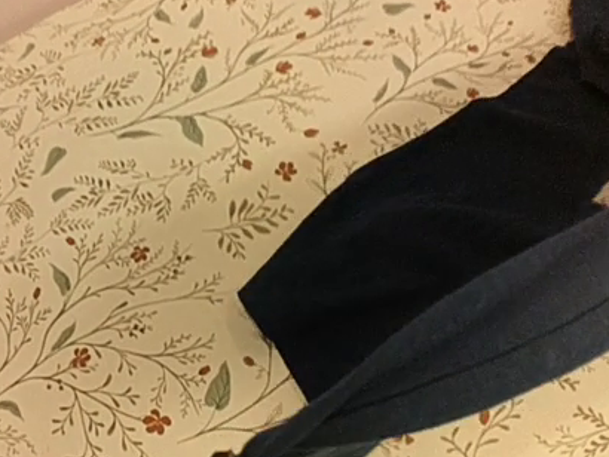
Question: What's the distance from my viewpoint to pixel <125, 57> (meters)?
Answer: About 0.450m

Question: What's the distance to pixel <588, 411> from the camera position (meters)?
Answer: About 0.298m

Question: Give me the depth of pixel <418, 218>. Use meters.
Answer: About 0.353m

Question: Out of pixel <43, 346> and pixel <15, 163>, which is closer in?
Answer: Pixel <43, 346>

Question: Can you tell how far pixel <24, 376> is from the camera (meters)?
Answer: About 0.331m

